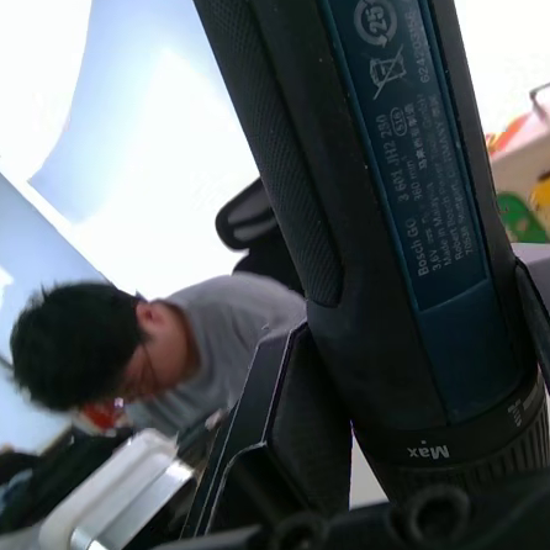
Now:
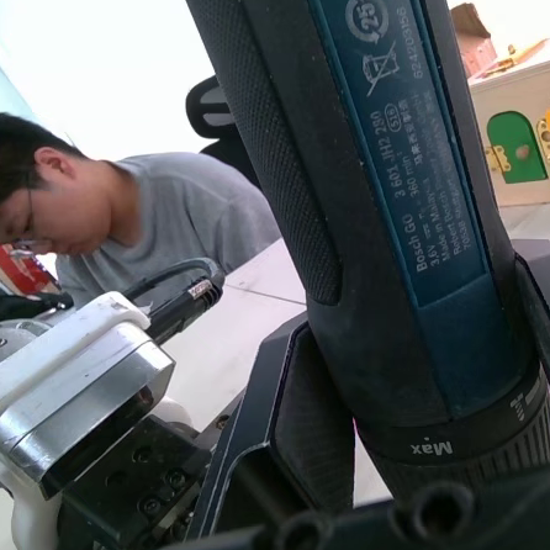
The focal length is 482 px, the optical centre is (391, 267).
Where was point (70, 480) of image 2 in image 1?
out of view
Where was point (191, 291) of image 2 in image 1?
hidden
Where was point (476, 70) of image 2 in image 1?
hidden
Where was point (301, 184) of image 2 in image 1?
on the gripper
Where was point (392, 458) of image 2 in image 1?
on the gripper
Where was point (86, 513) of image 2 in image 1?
out of view
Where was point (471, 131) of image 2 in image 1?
on the gripper
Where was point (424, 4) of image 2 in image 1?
on the gripper
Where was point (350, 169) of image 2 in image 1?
on the gripper
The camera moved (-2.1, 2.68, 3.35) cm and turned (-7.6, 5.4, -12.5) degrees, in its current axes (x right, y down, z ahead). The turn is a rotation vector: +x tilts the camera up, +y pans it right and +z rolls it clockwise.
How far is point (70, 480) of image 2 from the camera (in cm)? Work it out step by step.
In image 1: out of view, so can't triangulate
Depth ≈ 12.4 cm
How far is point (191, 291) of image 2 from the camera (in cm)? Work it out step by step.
In image 1: hidden, so can't triangulate
Depth ≈ 13.9 cm
